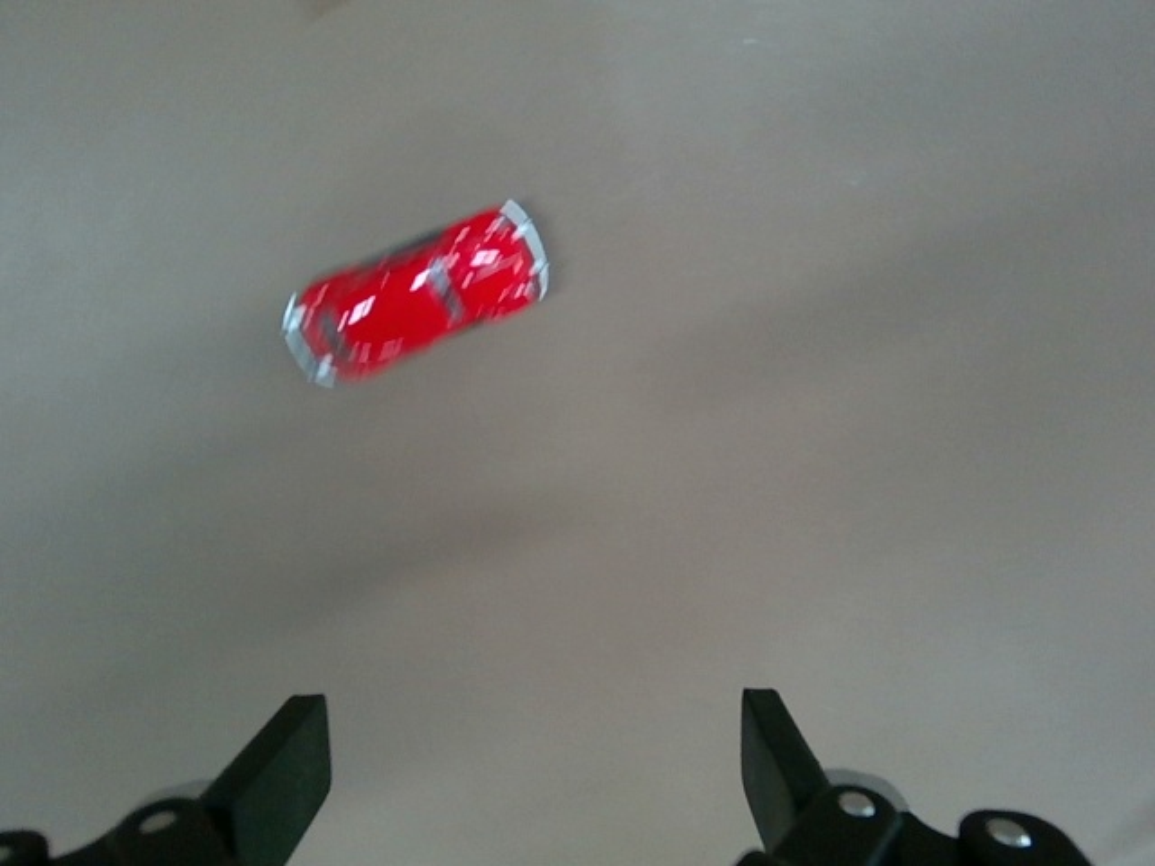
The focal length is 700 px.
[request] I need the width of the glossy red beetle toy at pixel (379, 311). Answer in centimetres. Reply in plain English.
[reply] From the image, the width of the glossy red beetle toy at pixel (379, 311) is estimated at 4.4 cm.
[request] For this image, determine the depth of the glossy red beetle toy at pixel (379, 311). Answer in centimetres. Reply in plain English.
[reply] The z-distance from the camera to the glossy red beetle toy at pixel (379, 311) is 29.6 cm.
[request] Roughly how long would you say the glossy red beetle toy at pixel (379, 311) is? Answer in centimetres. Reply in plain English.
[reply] In the real world, the longest dimension of the glossy red beetle toy at pixel (379, 311) is about 12.5 cm.
